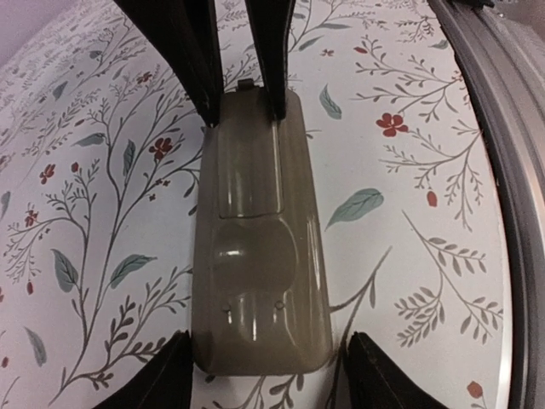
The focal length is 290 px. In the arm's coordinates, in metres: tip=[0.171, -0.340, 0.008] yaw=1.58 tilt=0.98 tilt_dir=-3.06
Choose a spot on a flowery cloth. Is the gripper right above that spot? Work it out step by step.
Flowery cloth: pixel (102, 213)
Going straight down, the gripper lands at: (271, 347)
Offset right in the picture ≈ -0.093 m
Offset up in the picture ≈ 0.063 m
Picture right, in the arm's axes = (cos(yaw), sin(yaw)) = (cos(1.58), sin(1.58)) = (-0.009, 1.000)
Picture up, in the arm's axes = (-sin(yaw), cos(yaw)) = (-1.000, -0.009)
Move = offset right * picture right + offset up * picture up = -0.093 * (-0.009, 1.000) + 0.063 * (-1.000, -0.009) = (-0.062, -0.094) m
New position = tip + move = (0.171, -0.340) + (-0.062, -0.094) = (0.109, -0.434) m
Distance to move = sqrt((-0.062)^2 + (-0.094)^2) = 0.113 m
Lined up (within 0.02 m)? 0.113 >= 0.02, so no
